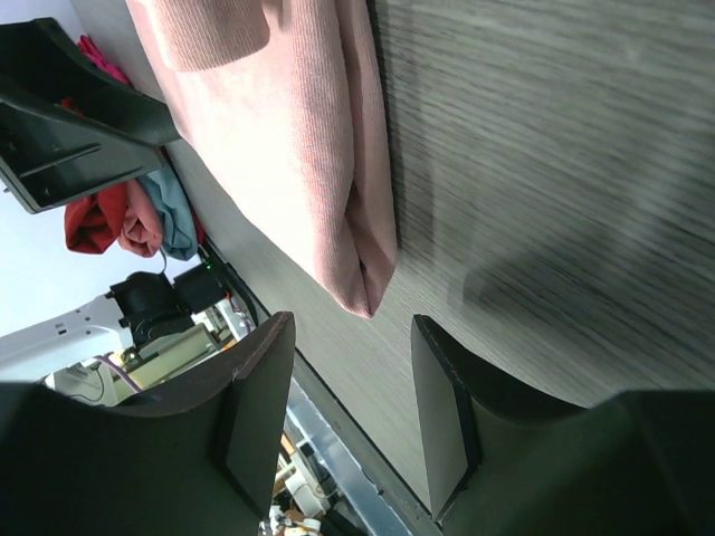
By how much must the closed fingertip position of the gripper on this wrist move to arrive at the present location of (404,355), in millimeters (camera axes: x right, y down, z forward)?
(25, 25, 66)

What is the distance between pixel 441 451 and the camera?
0.095 m

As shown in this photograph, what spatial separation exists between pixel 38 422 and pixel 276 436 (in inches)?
3.41

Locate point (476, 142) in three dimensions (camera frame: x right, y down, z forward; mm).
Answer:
(28, -30, 103)

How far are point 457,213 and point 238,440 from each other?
0.081 metres

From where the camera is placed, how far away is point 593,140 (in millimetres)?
79

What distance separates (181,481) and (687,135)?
0.091 m

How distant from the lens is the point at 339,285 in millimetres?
152

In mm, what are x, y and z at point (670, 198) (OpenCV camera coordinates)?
(53, -12, 73)

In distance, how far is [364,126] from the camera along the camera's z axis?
12.7cm

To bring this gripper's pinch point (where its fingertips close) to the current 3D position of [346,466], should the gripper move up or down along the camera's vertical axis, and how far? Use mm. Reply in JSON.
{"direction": "down", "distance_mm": 264}

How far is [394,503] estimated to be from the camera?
1.463 ft

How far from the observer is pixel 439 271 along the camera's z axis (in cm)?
14.8

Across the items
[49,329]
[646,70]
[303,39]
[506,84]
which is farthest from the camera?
[49,329]

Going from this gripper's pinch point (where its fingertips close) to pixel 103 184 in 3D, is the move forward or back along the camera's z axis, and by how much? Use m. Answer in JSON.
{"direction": "forward", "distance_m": 0.123}

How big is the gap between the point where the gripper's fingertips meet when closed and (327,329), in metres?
0.173

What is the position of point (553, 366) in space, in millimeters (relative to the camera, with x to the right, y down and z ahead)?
(55, 28, 123)

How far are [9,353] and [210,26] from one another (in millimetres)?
545

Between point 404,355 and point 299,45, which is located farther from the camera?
point 404,355

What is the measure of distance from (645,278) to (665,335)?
0.013 m

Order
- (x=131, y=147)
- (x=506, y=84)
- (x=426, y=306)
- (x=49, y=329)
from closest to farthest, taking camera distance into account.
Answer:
1. (x=506, y=84)
2. (x=426, y=306)
3. (x=131, y=147)
4. (x=49, y=329)

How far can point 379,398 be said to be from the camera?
0.296 metres

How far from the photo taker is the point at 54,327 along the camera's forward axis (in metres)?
0.515

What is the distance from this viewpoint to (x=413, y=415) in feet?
0.829

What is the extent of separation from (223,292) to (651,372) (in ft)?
1.937

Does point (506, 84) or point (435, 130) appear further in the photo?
point (435, 130)
